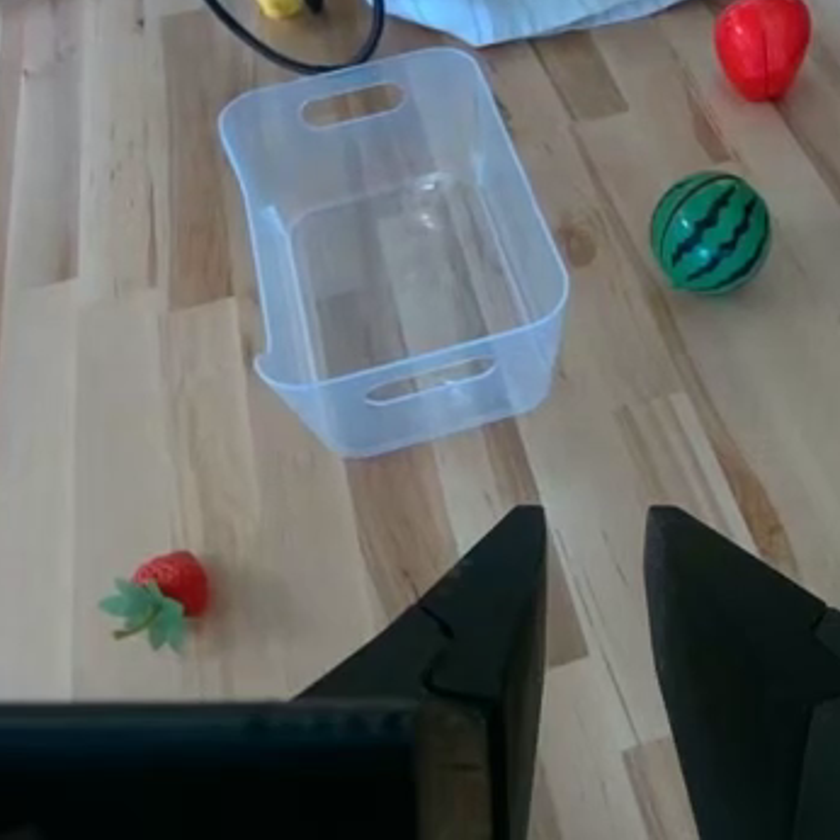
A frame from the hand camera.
If a robot that mixes up left and right were told to grab the one on the left in this view, which of the strawberry near [161, 598] or the striped watermelon near [712, 212] would it grab?
A: the striped watermelon B: the strawberry
A
Suppose the planner flips the frame vertically. Which side, left or right, holds the strawberry near [161, 598]?
A: left B: right
A
